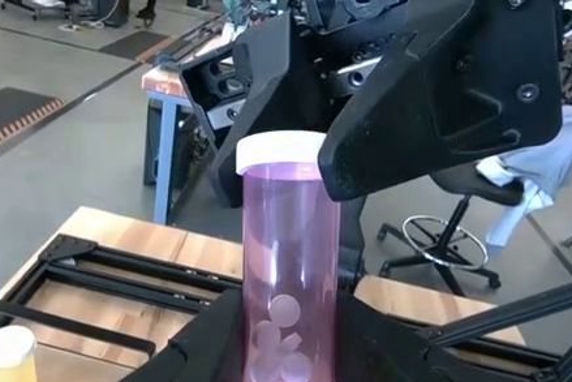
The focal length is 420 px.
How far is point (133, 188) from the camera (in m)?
2.334
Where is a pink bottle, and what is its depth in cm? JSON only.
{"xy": [289, 307], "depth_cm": 9.6}
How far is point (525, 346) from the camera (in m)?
0.618
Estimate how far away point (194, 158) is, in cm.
242.0
